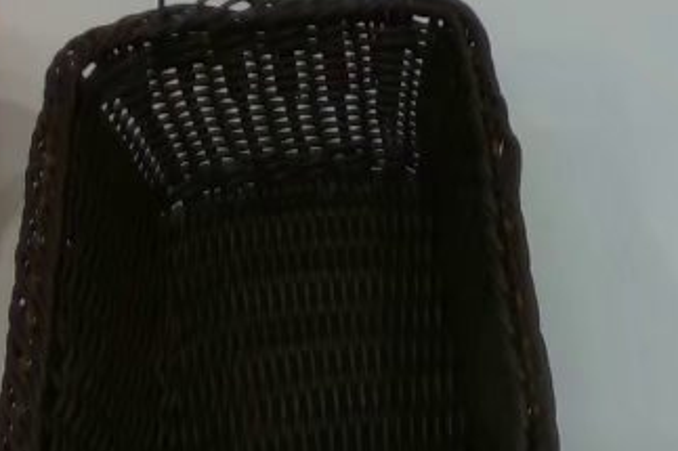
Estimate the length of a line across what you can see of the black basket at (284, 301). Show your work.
Real size ≈ 20.5 cm
Opposite edges: (16, 273), (543, 335)
Apparent size = √((543 − 16)² + (335 − 273)²) = 531 px
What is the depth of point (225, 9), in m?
0.573
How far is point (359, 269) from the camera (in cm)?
60.3
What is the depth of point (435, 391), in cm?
56.1
